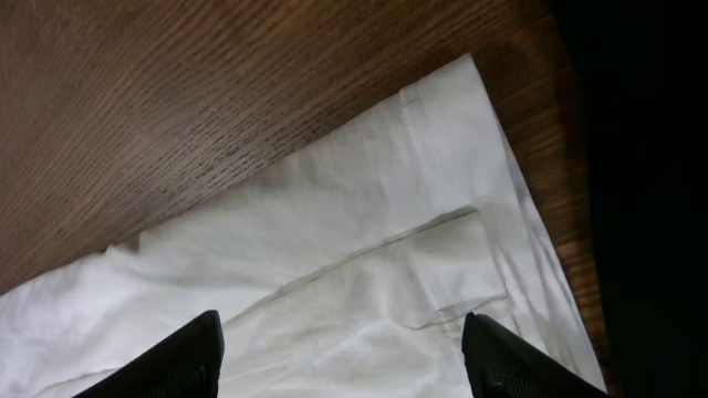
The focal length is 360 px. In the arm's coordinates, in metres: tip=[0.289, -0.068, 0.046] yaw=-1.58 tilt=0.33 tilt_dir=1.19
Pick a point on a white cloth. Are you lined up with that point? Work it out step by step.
White cloth: at (379, 238)
Spot straight below the gripper: (389, 251)
Error right in the image ≈ -0.004 m
Error up in the image ≈ 0.004 m
Image right, in the arm's axes = (cos(yaw), sin(yaw)) = (cos(-1.58), sin(-1.58)) = (-0.009, -1.000)
Image up, in the arm's axes = (-sin(yaw), cos(yaw)) = (1.000, -0.009)
Move = error right × image right + error up × image up = -0.004 × (-0.009, -1.000) + 0.004 × (1.000, -0.009) = (0.004, 0.004) m
Target = tip + move = (0.289, -0.068) + (0.004, 0.004) = (0.293, -0.064) m
Distance to move = √(0.004² + 0.004²) = 0.006 m
Lined up (within 0.02 m)? 0.006 < 0.02, so yes
